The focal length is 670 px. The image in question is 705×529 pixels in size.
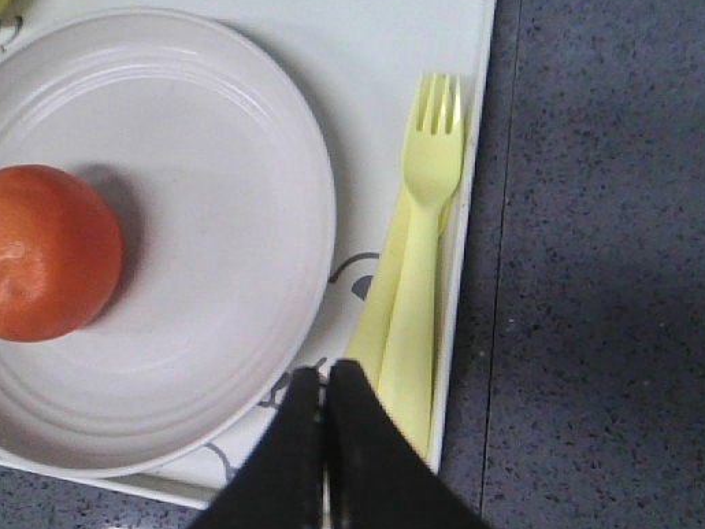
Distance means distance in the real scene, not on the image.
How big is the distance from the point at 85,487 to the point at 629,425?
8.78 inches

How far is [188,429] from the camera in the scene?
274 mm

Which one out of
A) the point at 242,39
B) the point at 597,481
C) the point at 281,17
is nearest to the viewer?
the point at 597,481

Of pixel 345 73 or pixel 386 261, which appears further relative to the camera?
pixel 345 73

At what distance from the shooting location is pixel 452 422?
273 mm

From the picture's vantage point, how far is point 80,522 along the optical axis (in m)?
0.289

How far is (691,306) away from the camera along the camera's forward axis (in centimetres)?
26.8

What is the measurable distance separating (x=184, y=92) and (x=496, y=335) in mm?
180

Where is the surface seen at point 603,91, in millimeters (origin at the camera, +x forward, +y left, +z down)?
(289, -106, -73)

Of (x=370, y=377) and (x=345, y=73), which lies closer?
(x=370, y=377)

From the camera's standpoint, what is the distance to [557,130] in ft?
0.947

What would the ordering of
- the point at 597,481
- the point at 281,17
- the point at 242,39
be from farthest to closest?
the point at 281,17 → the point at 242,39 → the point at 597,481

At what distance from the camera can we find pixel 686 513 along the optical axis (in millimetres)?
255

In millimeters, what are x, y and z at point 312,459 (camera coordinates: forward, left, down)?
(85, 5, 24)

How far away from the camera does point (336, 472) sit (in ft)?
0.296

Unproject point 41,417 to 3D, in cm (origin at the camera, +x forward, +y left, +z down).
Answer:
(29.1, 13.4, 6.6)

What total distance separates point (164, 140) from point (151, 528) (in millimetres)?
170

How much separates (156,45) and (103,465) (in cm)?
19.1

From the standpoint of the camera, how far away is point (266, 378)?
0.267 metres

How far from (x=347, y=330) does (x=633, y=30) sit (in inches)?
6.97

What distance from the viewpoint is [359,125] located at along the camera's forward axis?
0.298 meters

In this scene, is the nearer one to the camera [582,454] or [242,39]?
[582,454]

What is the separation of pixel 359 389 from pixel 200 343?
0.657ft
